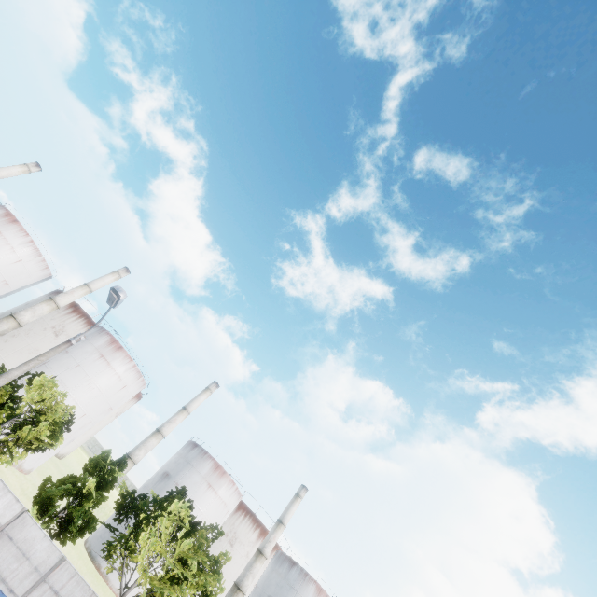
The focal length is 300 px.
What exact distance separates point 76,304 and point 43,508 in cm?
7592

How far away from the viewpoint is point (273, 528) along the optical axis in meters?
47.5

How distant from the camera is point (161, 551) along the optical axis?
1905 cm

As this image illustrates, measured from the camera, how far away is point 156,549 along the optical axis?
19.6 m

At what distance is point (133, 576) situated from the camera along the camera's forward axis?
36.6m

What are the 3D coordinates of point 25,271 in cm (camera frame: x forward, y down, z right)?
(4688, -417, -4285)

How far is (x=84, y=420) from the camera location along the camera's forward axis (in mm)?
42438

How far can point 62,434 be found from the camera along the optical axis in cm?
2116

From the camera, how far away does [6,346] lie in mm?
68375

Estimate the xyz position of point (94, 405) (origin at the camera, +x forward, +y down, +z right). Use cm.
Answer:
(4294, 1536, -2932)

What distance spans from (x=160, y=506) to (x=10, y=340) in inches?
2980

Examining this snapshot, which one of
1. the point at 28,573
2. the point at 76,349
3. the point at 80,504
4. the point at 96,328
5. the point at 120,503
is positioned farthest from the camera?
the point at 96,328

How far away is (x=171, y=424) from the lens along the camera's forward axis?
46.5 meters

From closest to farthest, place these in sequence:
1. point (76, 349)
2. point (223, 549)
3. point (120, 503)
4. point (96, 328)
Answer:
point (120, 503) → point (76, 349) → point (96, 328) → point (223, 549)

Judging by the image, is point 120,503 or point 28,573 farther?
point 120,503

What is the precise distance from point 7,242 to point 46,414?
40.2m

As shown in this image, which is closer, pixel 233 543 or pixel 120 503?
pixel 120 503

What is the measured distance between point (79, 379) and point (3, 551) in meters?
32.6

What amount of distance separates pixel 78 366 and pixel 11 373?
133ft

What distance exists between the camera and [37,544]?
47.3 ft

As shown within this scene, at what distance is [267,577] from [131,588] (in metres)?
41.0

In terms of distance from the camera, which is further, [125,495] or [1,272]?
[1,272]

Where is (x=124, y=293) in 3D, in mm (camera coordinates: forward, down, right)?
(9594, -165, -5591)
